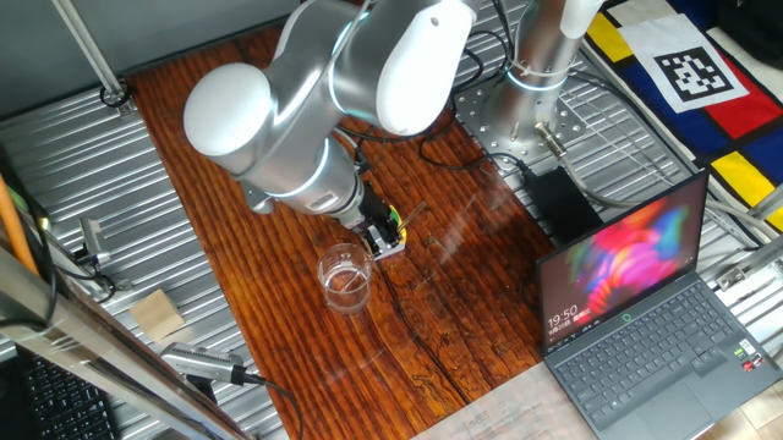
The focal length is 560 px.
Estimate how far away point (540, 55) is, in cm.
100.7
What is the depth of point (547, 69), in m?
1.031
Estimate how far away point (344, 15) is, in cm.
53.4
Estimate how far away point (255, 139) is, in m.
0.524
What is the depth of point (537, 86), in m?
1.073
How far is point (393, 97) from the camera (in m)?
0.493
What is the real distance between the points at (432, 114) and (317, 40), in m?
0.127
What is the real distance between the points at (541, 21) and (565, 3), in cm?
7.3
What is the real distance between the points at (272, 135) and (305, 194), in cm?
11.4
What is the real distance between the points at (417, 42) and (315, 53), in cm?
9.9
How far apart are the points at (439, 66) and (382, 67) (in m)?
0.056
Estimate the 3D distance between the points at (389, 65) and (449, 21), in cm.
7.0
